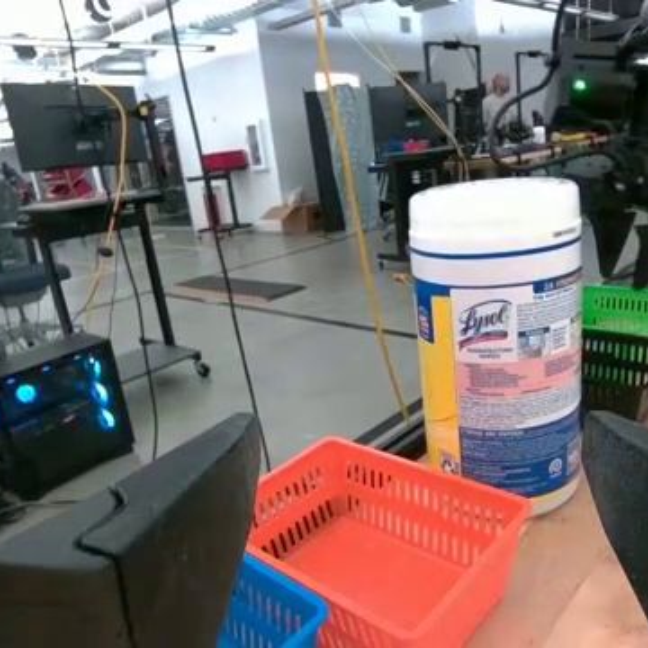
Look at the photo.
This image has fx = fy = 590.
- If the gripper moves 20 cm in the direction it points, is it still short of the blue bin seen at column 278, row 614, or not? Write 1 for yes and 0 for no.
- 0
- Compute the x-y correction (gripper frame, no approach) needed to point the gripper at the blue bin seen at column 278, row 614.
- left: 5.1 cm; down: 16.1 cm
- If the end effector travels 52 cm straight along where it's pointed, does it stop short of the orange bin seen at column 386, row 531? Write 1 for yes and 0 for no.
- 0
